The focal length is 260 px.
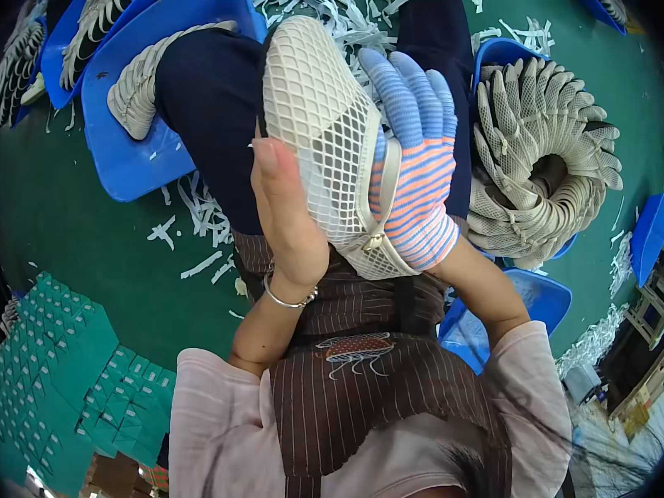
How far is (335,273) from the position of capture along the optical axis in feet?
1.098

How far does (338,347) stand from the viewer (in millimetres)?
260

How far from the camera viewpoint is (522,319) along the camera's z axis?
0.838ft

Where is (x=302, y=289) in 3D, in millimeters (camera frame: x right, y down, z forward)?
(-21, 28, 177)

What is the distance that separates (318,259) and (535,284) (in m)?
1.128

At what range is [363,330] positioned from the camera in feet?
1.012

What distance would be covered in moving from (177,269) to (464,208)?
0.934 m

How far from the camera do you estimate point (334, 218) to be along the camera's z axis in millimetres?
144

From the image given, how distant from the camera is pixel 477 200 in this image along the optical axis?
0.464 metres

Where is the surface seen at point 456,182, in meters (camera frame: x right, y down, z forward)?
(0.212, -0.113, 0.387)

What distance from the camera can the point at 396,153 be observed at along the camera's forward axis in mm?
139

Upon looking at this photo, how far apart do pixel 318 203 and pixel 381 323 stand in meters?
0.226

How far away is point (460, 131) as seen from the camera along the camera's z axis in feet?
1.270

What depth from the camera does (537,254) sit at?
0.485 metres

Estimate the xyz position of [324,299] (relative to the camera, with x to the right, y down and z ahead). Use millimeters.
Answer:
(-9, 68, 335)
